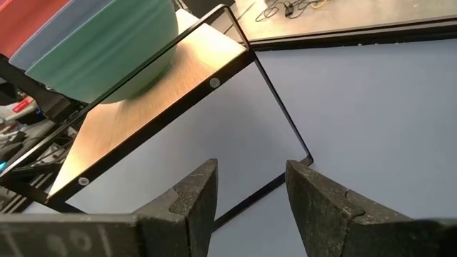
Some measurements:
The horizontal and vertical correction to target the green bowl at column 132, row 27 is nine centimetres left and seven centimetres up.
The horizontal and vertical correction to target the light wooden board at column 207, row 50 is four centimetres left and five centimetres up.
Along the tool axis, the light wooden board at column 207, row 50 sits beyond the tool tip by fourteen centimetres.
